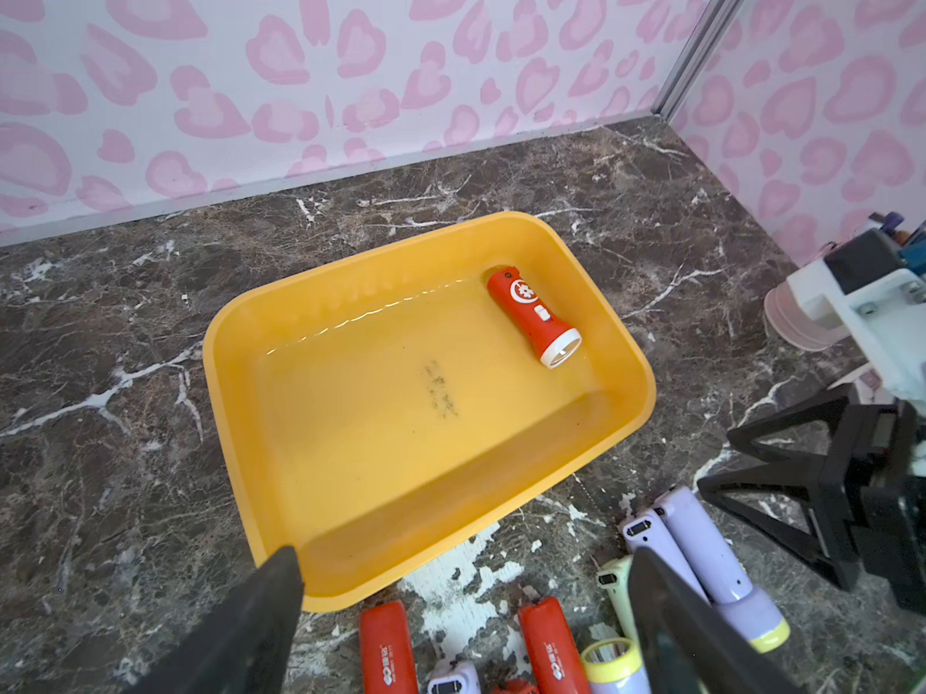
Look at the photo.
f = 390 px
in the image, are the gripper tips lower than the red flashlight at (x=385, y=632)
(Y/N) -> N
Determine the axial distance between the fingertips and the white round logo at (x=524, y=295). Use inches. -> approx. 13.2 in
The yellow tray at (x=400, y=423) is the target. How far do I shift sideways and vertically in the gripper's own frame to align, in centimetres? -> 6.1 cm left, 14.4 cm down
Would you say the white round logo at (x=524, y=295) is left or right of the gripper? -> right
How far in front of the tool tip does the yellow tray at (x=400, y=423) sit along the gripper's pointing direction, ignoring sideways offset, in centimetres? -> approx. 24.0 cm
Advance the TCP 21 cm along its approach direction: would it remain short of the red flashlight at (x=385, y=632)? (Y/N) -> N
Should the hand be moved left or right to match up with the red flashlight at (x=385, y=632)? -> left
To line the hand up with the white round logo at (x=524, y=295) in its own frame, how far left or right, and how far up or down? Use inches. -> 2.5 in right, 2.3 in down
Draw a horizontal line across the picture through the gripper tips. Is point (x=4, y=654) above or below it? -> below
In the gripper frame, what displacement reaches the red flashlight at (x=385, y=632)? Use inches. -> 2.2 in left, 8.1 in down, 3.8 in forward
